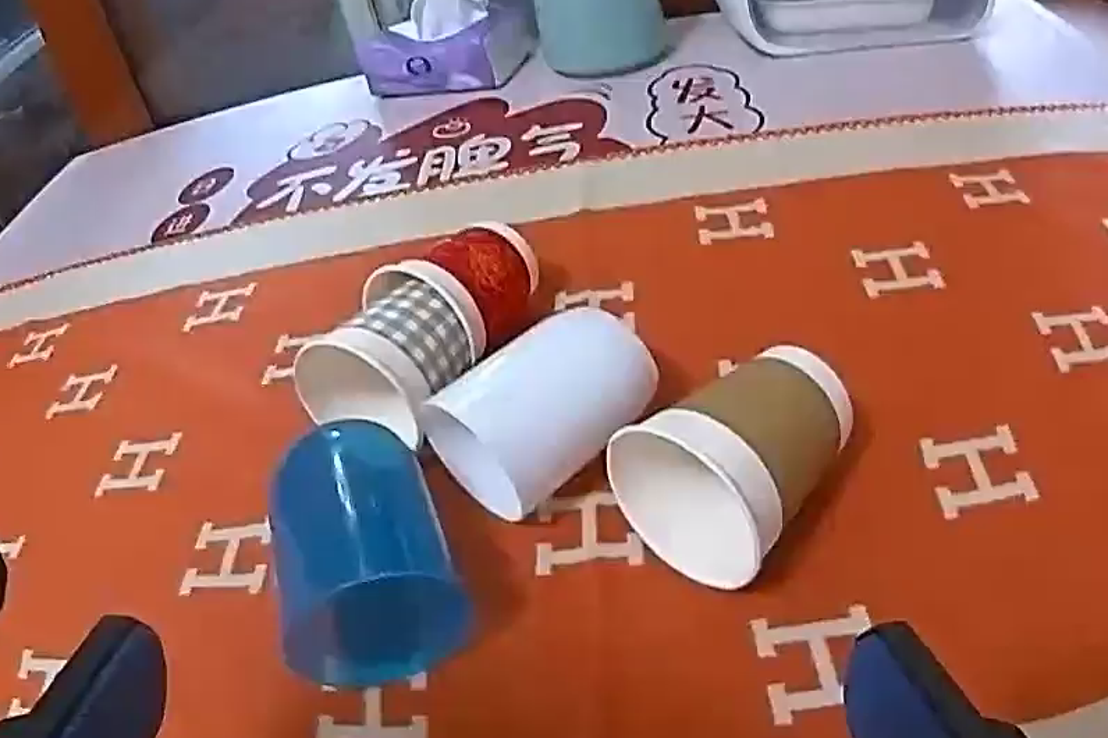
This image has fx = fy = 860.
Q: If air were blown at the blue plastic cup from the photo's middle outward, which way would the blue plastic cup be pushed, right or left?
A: left
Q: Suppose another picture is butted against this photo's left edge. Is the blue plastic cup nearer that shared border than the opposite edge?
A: yes
